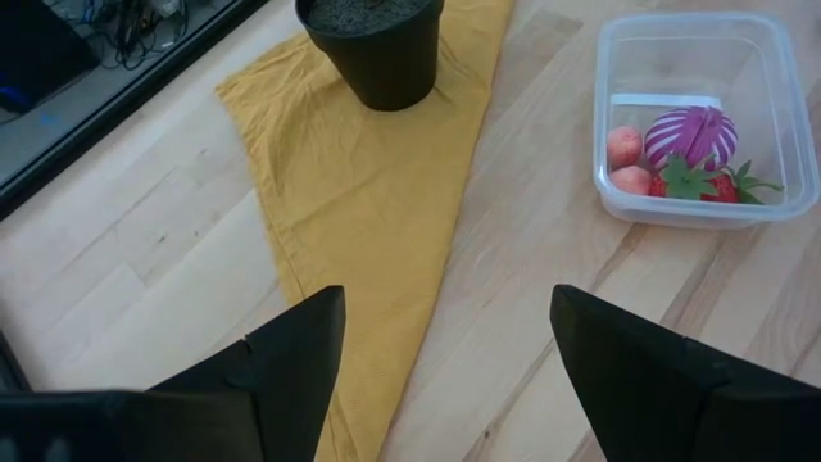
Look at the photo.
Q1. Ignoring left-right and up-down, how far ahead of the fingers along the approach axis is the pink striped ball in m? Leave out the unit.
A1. 0.183

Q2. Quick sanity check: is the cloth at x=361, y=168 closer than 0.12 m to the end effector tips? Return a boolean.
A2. false

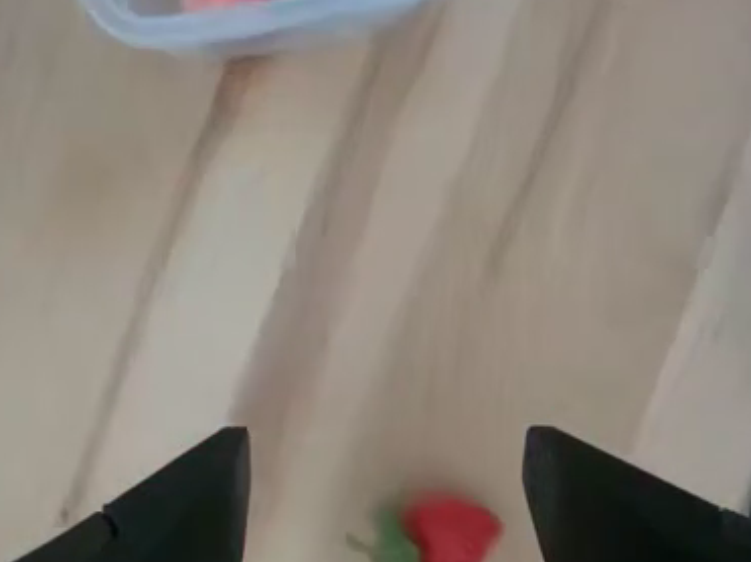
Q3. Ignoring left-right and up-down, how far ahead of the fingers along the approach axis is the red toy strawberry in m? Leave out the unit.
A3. 0.083

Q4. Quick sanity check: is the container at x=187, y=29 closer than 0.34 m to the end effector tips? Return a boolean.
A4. true

